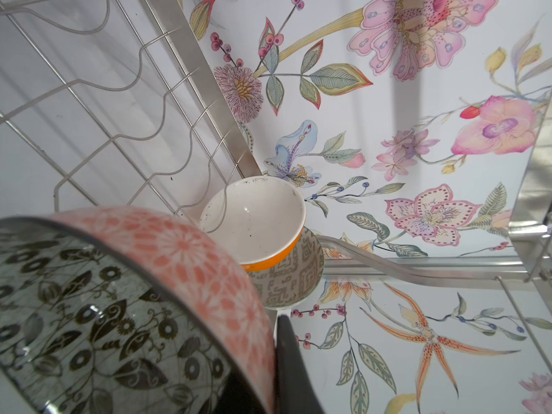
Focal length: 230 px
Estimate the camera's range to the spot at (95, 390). 9.9 cm
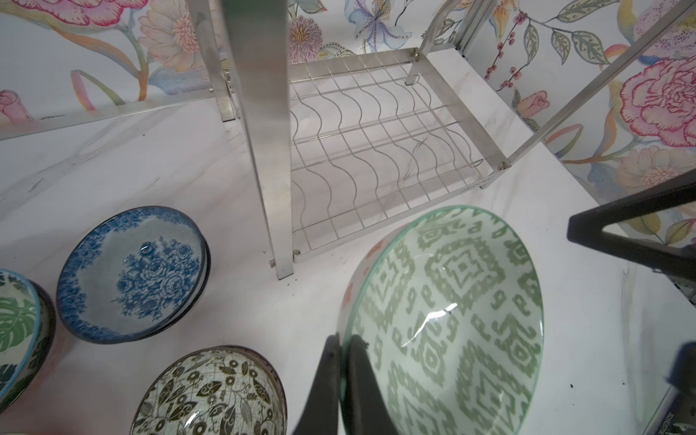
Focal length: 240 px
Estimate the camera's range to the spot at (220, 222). 32.6 cm
